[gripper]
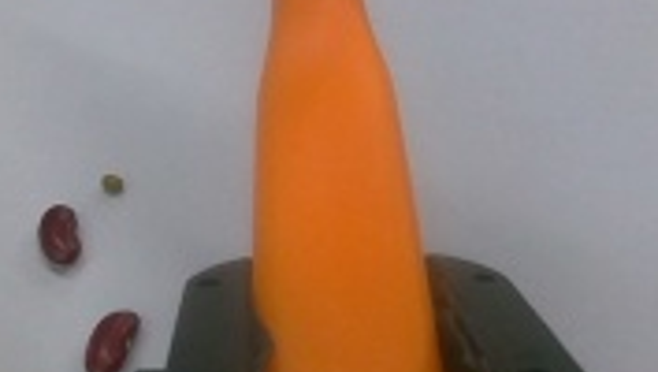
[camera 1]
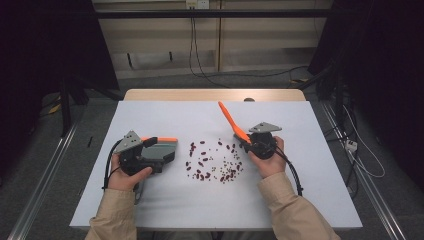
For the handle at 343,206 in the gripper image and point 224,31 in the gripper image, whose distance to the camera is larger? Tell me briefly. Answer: Point 224,31 in the gripper image, I'd say.
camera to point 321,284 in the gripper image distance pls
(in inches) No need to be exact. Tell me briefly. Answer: Roughly 3 inches.
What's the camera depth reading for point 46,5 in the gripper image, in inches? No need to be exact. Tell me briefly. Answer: Around 9 inches.
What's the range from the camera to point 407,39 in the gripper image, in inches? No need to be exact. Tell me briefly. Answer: Its depth is about 10 inches.
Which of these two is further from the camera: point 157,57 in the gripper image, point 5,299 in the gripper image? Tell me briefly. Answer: Point 157,57 in the gripper image, I'd say.
